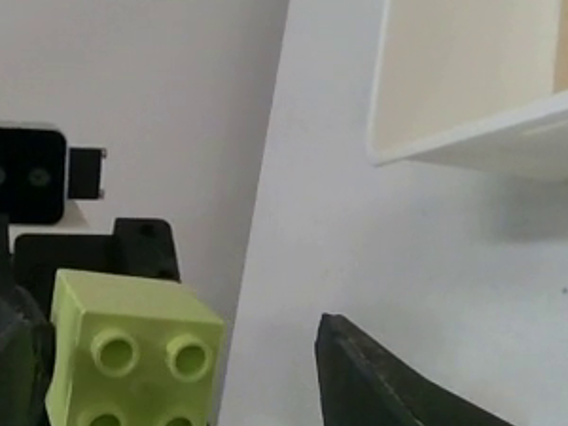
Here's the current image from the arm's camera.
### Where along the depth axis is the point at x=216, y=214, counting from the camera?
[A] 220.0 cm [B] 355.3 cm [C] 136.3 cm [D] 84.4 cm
D

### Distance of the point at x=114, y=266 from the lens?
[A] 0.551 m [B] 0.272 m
B

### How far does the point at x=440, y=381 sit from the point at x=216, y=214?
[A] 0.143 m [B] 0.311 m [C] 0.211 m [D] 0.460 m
D

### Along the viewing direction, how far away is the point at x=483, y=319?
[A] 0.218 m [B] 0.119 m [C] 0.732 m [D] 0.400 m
D

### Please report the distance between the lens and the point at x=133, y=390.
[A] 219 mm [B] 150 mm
B

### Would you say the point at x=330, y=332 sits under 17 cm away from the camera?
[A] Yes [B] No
A

